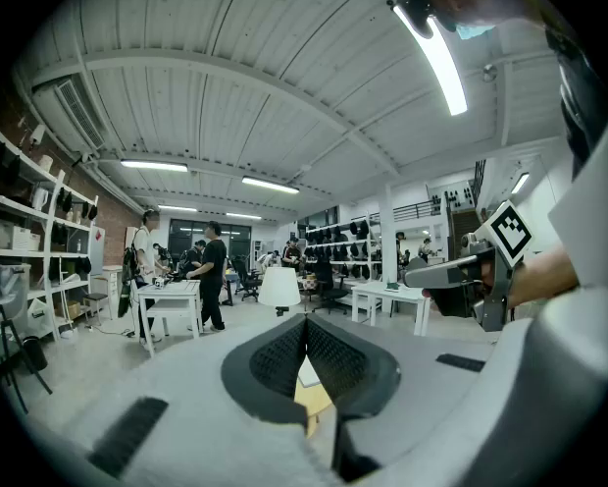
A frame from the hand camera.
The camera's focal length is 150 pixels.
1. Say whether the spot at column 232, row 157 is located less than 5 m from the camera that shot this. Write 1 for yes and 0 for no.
1
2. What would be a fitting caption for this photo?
A gripper's view of a busy white-ceilinged workshop.
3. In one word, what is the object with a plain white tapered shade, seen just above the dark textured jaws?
Lamp
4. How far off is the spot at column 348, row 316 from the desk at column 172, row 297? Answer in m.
2.81 m
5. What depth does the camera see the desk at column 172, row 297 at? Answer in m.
1.06 m
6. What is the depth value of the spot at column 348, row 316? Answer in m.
2.68 m
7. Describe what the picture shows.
A fisheye view past dark gripper fingers shows a large room with people standing around, white tables, loaded shelves and bright ceiling lights.
